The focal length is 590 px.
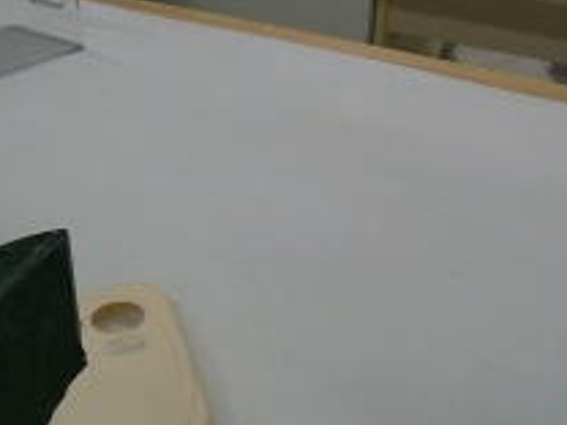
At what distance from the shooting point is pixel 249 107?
384mm

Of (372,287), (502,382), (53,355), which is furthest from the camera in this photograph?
(372,287)

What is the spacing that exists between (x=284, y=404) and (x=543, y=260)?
138 mm

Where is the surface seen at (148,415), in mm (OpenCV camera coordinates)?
(-41, 61, 178)

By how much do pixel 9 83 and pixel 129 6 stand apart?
0.258 meters

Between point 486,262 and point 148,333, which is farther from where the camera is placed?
point 486,262

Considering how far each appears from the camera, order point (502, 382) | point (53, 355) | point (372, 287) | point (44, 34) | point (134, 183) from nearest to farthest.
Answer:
point (53, 355) → point (502, 382) → point (372, 287) → point (134, 183) → point (44, 34)

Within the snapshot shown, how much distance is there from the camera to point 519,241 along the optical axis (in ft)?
0.888

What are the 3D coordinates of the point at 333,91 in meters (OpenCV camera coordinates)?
(0.035, -0.084, 0.410)

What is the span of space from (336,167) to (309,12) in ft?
4.536

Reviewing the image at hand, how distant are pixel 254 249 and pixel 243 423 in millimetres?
90

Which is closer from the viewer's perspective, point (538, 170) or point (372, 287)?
point (372, 287)

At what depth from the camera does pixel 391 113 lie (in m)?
0.384

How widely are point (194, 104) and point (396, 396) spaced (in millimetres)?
251

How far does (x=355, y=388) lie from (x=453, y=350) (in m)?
0.041

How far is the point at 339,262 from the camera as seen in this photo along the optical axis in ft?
0.838

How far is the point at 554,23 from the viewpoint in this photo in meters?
1.341

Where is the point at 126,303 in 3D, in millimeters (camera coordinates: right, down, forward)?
(-57, 33, 217)

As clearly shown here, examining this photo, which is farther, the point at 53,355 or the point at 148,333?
the point at 148,333

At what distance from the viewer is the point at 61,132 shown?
352 millimetres

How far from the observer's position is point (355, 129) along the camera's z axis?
363 millimetres

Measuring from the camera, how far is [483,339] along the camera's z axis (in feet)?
0.720

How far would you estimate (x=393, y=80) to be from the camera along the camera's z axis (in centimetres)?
43.2
